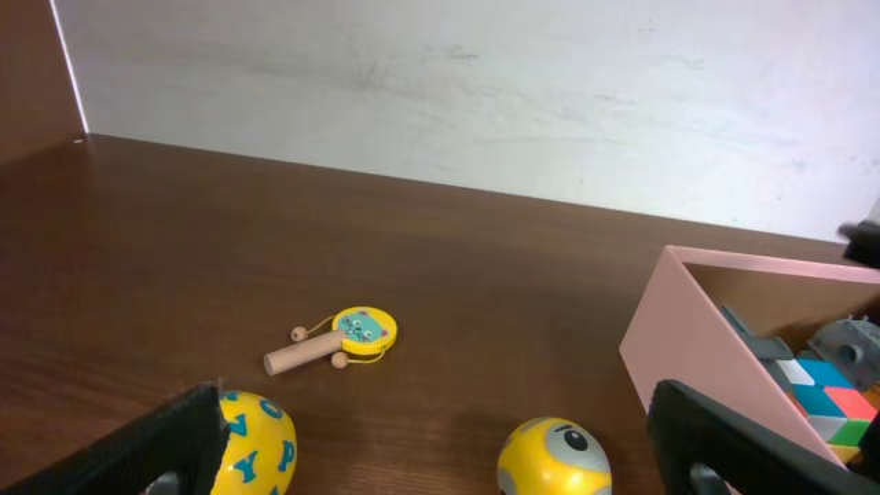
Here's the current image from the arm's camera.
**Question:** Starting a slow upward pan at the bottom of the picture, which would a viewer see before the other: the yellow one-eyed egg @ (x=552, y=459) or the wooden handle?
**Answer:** the yellow one-eyed egg

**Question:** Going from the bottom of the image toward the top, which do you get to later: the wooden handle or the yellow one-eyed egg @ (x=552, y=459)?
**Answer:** the wooden handle

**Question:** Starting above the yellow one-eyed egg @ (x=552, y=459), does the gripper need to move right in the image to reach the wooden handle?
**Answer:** no

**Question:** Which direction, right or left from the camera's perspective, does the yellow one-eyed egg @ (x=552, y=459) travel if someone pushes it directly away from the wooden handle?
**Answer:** right

